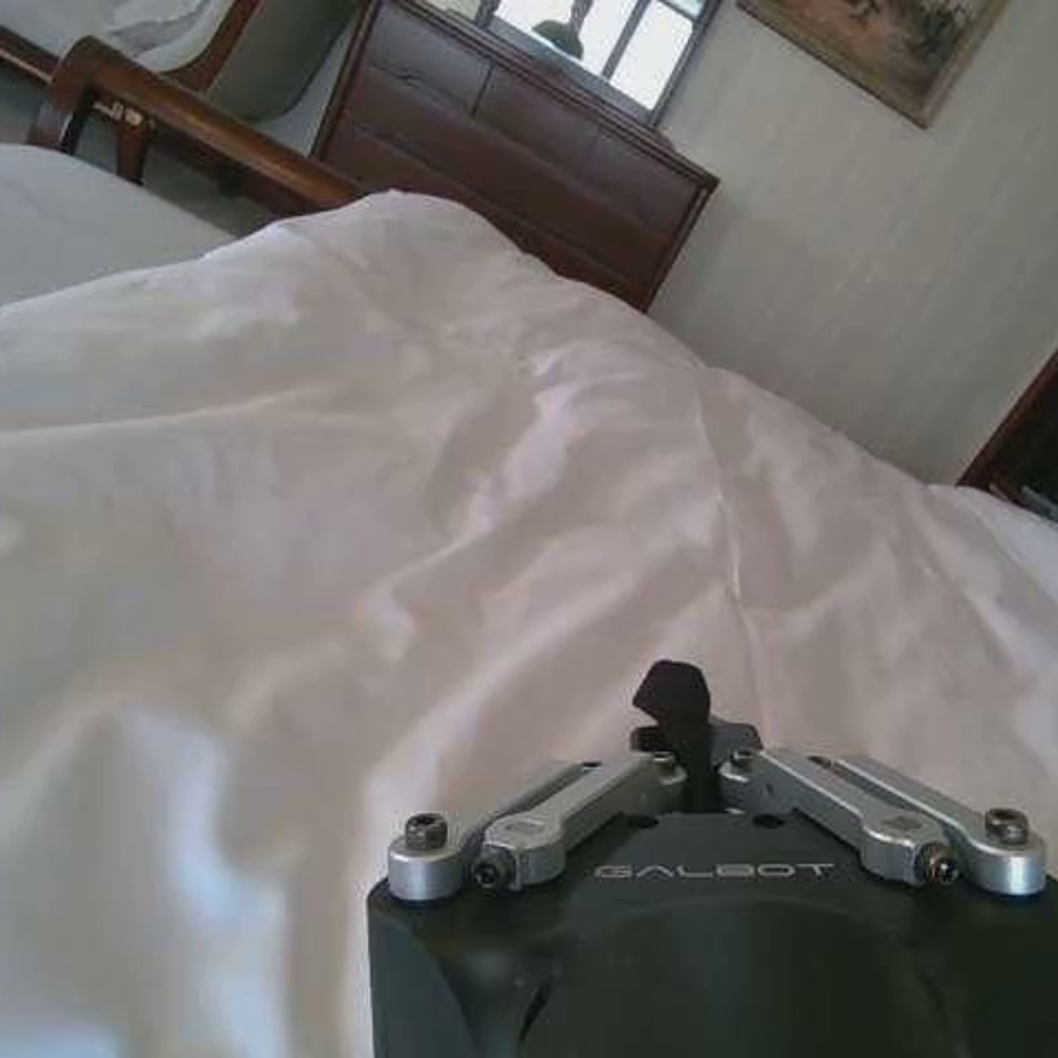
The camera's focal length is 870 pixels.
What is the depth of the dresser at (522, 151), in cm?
261.0
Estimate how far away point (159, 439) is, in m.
0.406
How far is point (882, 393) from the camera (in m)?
3.562
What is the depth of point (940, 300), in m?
3.408
